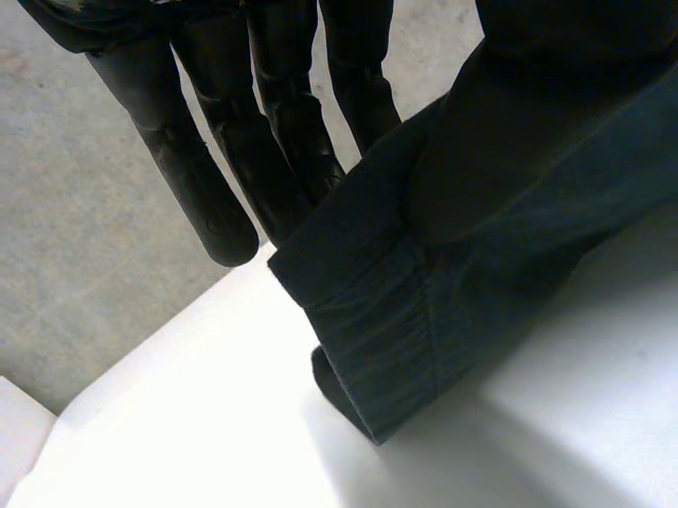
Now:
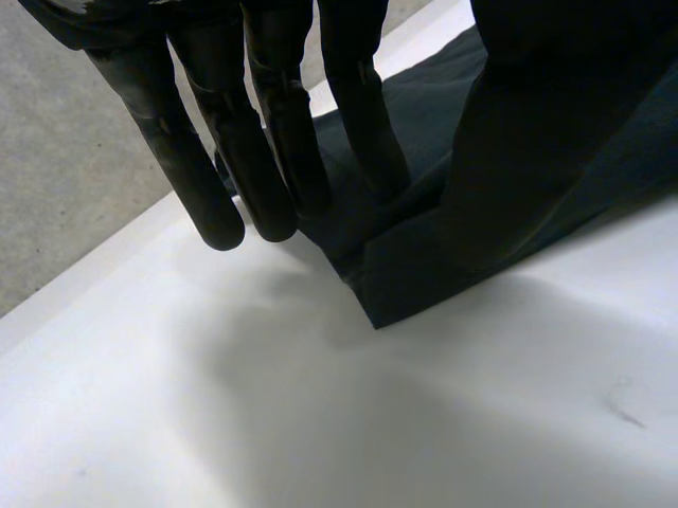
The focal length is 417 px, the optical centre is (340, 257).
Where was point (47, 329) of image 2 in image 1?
[235, 307]
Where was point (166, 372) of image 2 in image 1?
[293, 345]
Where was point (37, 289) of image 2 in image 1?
[223, 275]
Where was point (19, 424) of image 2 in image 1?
[230, 358]
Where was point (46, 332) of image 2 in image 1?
[234, 310]
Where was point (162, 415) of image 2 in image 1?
[290, 363]
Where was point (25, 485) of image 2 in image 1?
[238, 382]
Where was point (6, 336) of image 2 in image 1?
[212, 306]
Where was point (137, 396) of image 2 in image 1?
[280, 354]
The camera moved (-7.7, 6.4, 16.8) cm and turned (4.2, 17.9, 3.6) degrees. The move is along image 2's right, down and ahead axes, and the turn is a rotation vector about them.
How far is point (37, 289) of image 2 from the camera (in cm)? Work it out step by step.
Same point in image 1: (223, 275)
Lens distortion: small
With the camera's turn undone = (223, 275) rotated by (-4.2, -17.9, -3.6) degrees = (64, 324)
Parallax in y = 324 - 289 = 35 px
Pixels from centre = 324 - 257 = 67 px
Depth = (focal length * move down - pixels from centre * move ahead) / parallax = (417 * 6.4 - 67 * 16.8) / 35 = (2668.8 - 1125.6) / 35 = 1543.2 / 35 = 44.1 cm
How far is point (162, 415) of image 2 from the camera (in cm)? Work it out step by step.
Same point in image 1: (290, 363)
Lens distortion: small
With the camera's turn undone = (290, 363) rotated by (-4.2, -17.9, -3.6) degrees = (154, 416)
Parallax in x = 154 - 162 = -8 px, too small to triangulate
Depth by eye ≈ 14.4 cm
